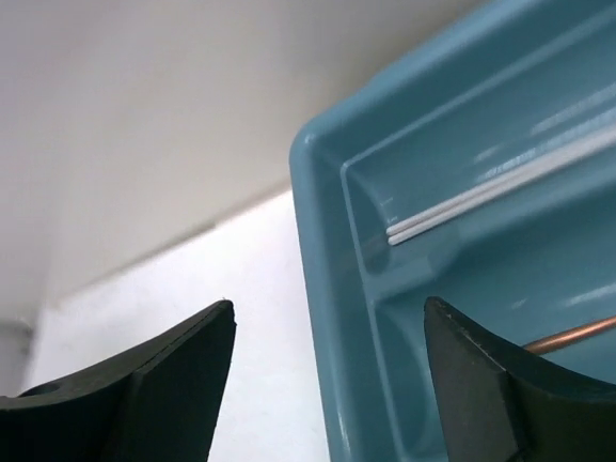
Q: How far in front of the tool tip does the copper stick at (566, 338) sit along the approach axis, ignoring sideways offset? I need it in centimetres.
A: 4.1 cm
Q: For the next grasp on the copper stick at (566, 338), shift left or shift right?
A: right
